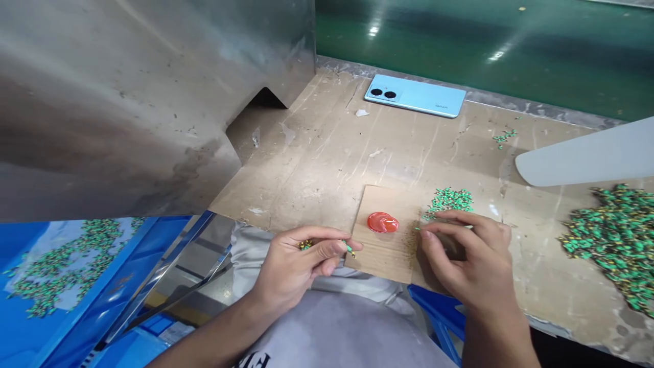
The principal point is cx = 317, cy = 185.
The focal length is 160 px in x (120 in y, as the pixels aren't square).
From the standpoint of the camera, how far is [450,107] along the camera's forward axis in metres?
0.272

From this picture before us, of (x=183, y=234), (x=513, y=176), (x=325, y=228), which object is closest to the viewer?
(x=325, y=228)

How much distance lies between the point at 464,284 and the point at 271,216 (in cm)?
25.0

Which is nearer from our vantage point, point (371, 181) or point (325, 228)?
point (325, 228)

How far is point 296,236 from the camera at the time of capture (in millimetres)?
175

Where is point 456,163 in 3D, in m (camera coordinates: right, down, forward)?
(0.223, -0.047, 0.256)

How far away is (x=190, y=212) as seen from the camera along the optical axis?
23.0 cm

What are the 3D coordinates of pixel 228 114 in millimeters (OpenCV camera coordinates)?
(-102, -109, 185)

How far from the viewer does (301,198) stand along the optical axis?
249 mm

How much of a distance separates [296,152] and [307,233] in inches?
6.84

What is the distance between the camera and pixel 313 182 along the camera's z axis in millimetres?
255

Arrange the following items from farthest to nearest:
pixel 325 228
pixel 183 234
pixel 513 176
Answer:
pixel 183 234
pixel 513 176
pixel 325 228

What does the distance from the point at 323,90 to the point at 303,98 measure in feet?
0.139

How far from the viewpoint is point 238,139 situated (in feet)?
0.922

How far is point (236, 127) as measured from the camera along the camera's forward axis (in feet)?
0.948

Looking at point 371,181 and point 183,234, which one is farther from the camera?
point 183,234

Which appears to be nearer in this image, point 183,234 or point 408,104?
point 408,104

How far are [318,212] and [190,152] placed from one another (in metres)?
0.186

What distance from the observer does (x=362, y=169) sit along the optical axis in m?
0.258

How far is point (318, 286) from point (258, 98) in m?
0.475

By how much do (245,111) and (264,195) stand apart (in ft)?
0.692

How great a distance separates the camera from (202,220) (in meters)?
0.476

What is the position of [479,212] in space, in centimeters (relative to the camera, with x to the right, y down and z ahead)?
(24.0, 5.2, 23.5)
